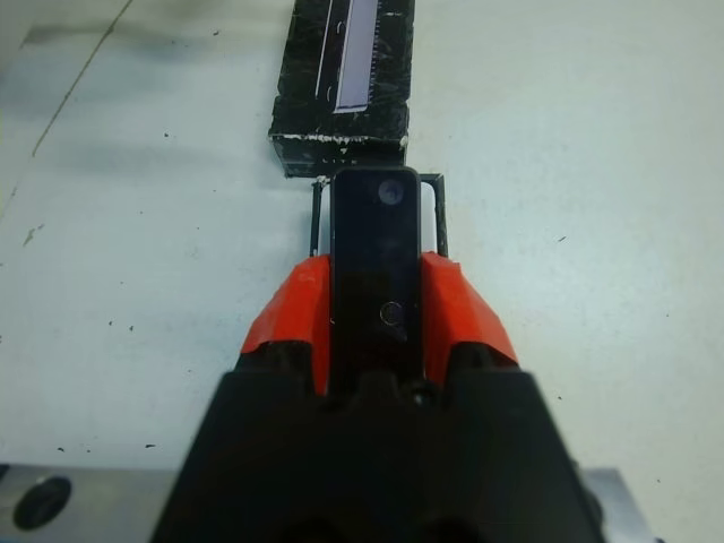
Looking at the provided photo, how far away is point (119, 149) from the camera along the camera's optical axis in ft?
0.535

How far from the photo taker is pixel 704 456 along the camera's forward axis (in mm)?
113

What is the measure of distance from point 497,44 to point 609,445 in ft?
0.611

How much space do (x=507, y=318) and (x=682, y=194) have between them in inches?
3.73

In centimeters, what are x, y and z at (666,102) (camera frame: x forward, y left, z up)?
(15.3, -13.7, 8.9)

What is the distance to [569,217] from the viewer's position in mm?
141

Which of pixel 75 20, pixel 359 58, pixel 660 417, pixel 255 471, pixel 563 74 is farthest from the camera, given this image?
pixel 75 20

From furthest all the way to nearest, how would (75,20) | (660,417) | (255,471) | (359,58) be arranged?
(75,20)
(359,58)
(660,417)
(255,471)

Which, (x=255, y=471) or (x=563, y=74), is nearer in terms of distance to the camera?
(x=255, y=471)

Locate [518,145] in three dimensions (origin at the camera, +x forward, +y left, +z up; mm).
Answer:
(152, -66, 67)

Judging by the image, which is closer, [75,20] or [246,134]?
[246,134]

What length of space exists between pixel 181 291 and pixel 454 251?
0.378 ft

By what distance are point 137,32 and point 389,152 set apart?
0.175 m

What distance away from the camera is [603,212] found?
141 millimetres

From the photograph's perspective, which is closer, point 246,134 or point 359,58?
point 359,58

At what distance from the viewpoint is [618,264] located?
134mm

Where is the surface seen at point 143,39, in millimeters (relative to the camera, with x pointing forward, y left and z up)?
(184, 128, 142)

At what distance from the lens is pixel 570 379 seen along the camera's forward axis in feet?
0.405

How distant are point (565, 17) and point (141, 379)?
262mm

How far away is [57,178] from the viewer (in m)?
0.160

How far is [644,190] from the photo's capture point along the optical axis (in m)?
0.142

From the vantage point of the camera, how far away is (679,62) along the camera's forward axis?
6.27 inches

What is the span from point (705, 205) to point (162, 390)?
23.3cm
